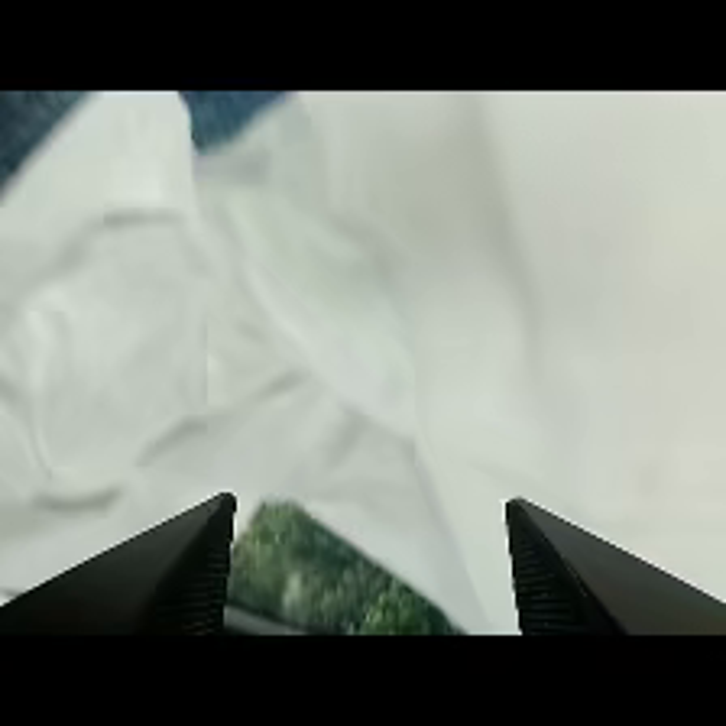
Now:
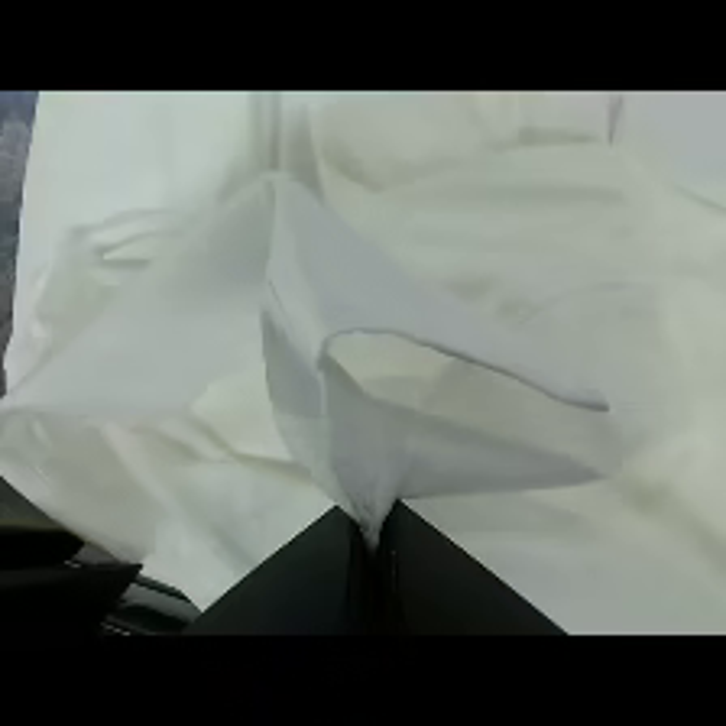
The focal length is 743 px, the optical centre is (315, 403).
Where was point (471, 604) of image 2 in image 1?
on the gripper
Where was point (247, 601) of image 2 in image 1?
on the gripper
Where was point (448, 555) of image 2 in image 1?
on the gripper
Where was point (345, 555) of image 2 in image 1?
on the gripper
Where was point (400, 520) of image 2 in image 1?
on the gripper
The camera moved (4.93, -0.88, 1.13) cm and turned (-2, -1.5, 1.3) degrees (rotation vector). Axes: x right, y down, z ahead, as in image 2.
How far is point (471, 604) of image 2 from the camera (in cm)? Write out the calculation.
Same point in image 1: it moves with the camera, so can't triangulate
Depth by eye ≈ 10.8 cm
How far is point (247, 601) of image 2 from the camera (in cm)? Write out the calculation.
Same point in image 1: it moves with the camera, so can't triangulate
Depth by eye ≈ 10.9 cm
